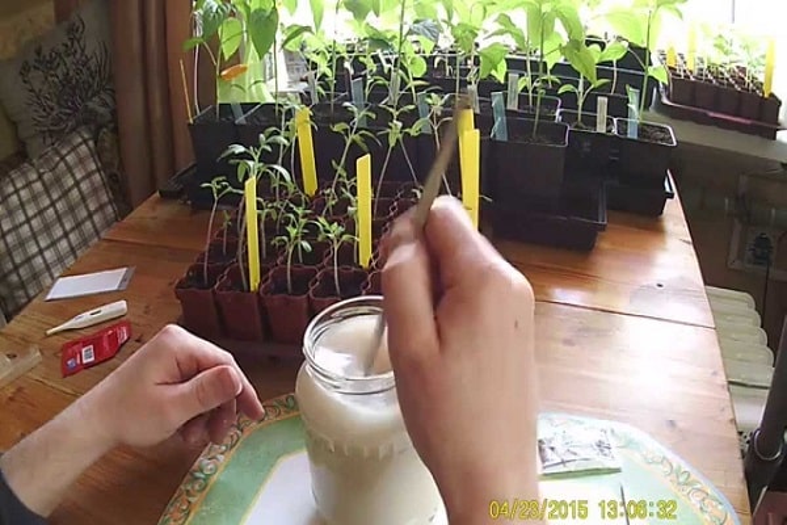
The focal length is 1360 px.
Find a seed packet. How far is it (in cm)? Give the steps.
Location: (576, 450)
Edges: (538, 445), (617, 456)
Size in pixels = sqrt((617 - 538)^2 + (456 - 445)^2) = 80 px
True size ≈ 7.7 cm
Distance = focal length * true size / size in pixels = 1360 * 7.7 / 80 = 130.9 cm
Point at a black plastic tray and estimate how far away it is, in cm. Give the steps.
Location: (558, 219)
Edges: (492, 230), (605, 211)
Size in pixels = sqrt((605 - 492)^2 + (230 - 211)^2) = 115 px
True size ≈ 14.0 cm
Distance = focal length * true size / size in pixels = 1360 * 14.0 / 115 = 165.6 cm
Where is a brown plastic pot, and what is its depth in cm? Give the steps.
Location: (200, 301)
Edges: (196, 264), (205, 337)
Size in pixels = sqrt((205 - 196)^2 + (337 - 264)^2) = 74 px
True size ≈ 8.0 cm
Distance = focal length * true size / size in pixels = 1360 * 8.0 / 74 = 147.0 cm
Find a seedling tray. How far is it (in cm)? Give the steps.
Location: (716, 118)
Edges: (657, 104), (783, 129)
Size in pixels = sqrt((783 - 657)^2 + (129 - 104)^2) = 128 px
True size ≈ 21.0 cm
Distance = focal length * true size / size in pixels = 1360 * 21.0 / 128 = 223.1 cm
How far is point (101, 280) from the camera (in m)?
1.617
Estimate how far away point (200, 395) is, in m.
1.291
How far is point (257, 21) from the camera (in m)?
1.609
